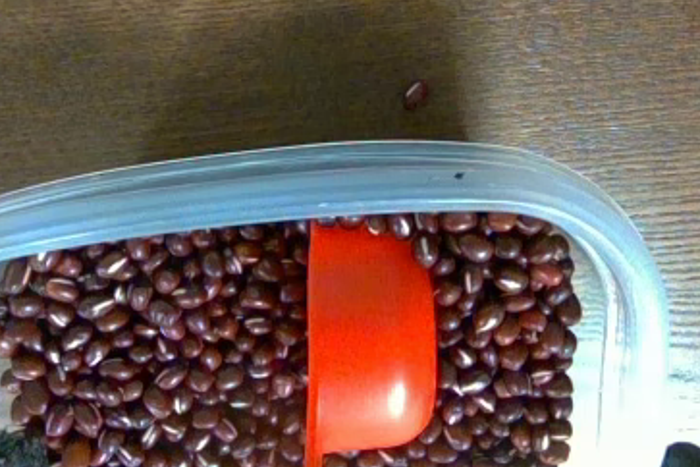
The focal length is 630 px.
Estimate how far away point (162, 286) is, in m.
0.146
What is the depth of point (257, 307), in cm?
15.3
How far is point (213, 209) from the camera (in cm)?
11.2
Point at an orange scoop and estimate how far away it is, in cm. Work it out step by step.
Pixel: (371, 288)
Endpoints: (309, 406), (430, 410)
Size in the image = √((430 - 309)² + (410 - 406)²) = 121 px
Real size ≈ 2.8 cm
Distance = focal length · real size / size in the image = 630 · 2.8 / 121 = 14.6 cm
